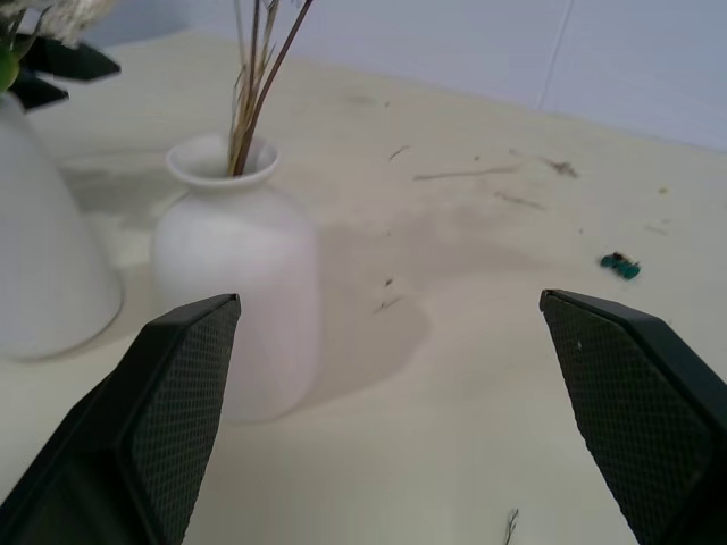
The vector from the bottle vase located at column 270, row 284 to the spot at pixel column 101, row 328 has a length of 14.8 cm.
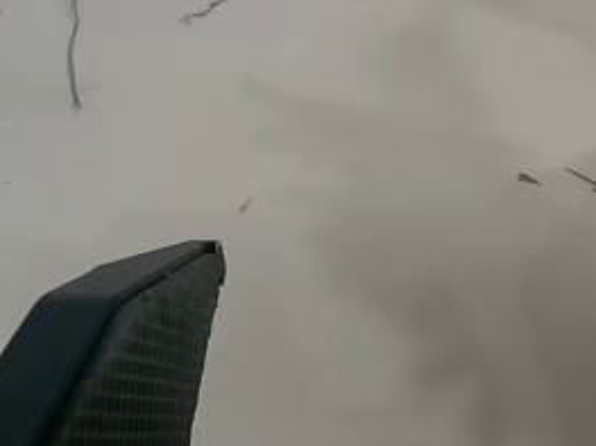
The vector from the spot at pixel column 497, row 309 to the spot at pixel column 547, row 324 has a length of 1.6 cm.
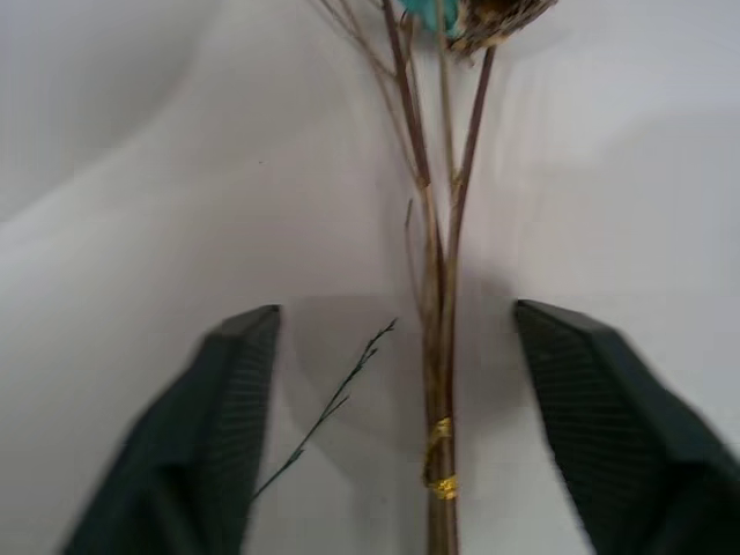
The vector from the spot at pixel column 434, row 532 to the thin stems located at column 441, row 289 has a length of 5.2 cm.
